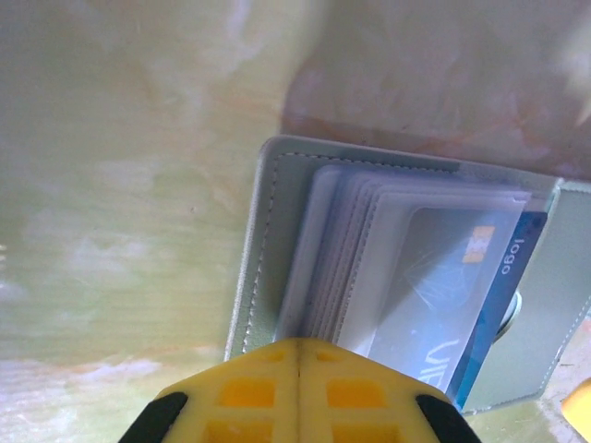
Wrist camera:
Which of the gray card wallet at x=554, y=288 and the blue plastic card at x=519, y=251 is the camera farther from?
gray card wallet
